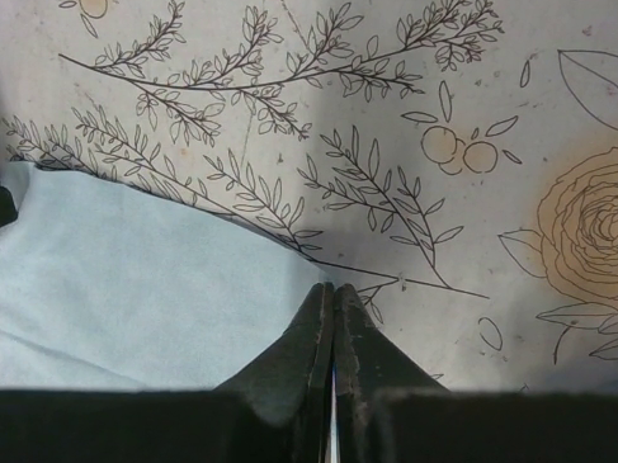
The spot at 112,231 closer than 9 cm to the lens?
nope

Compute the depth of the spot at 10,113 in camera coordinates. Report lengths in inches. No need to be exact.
It's 7 in away.

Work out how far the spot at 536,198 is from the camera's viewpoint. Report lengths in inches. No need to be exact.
5 in or so.

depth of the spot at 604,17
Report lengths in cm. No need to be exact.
Its depth is about 11 cm.

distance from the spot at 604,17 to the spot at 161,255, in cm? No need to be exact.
Just about 14 cm.

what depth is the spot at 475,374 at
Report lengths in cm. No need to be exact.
Maybe 15 cm.

